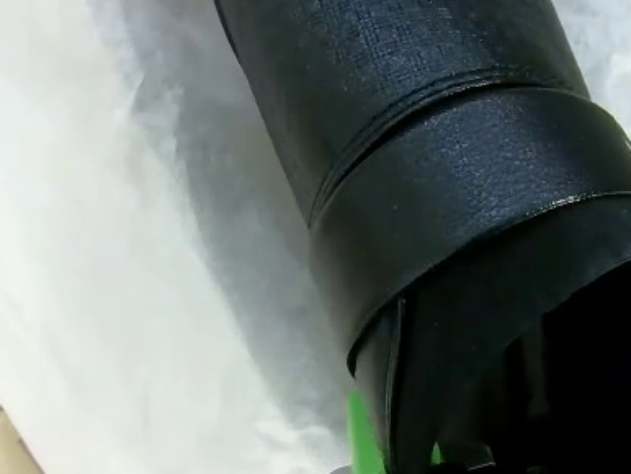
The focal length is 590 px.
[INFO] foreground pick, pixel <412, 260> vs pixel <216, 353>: pixel <412, 260>
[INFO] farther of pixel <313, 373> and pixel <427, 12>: pixel <313, 373>
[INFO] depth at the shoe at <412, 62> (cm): 9.7
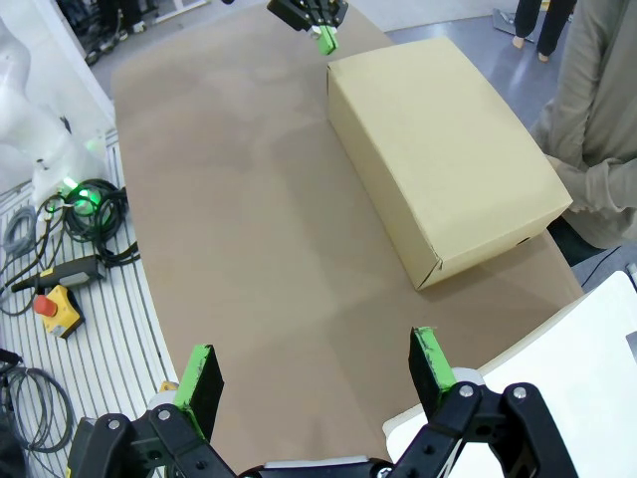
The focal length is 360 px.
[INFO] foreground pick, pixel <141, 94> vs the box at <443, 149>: box at <443, 149>
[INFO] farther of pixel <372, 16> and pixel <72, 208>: pixel <372, 16>
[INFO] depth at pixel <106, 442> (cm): 7.6
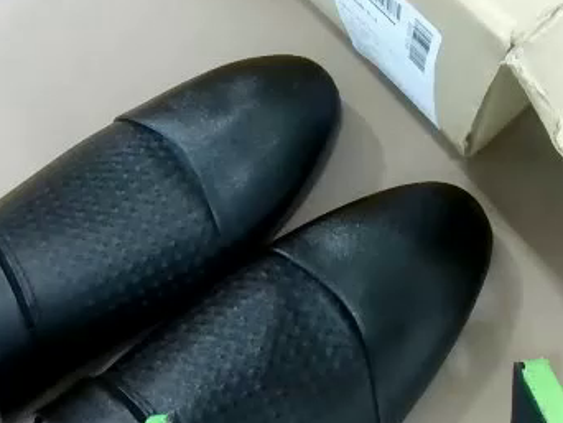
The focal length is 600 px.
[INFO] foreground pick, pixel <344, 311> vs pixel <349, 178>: pixel <344, 311>
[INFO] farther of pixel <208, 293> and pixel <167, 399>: pixel <208, 293>
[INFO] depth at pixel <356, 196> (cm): 25.1
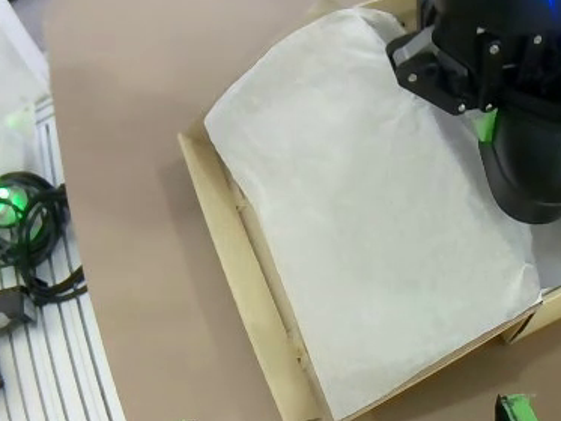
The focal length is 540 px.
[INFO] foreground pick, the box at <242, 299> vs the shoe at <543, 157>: shoe
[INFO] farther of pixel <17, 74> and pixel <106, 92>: pixel <17, 74>
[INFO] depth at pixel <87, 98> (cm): 68.7
